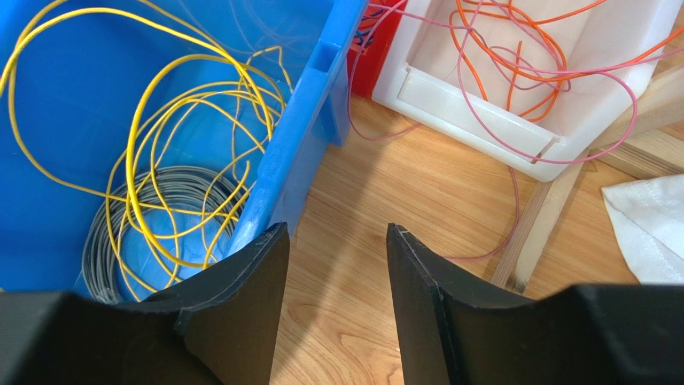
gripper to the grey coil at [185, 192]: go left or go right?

left

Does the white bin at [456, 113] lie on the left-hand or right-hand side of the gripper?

right

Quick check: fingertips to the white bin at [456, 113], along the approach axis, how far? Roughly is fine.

roughly 8 centimeters

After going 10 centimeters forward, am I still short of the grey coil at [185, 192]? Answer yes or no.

no

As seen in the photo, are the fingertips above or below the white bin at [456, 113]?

below

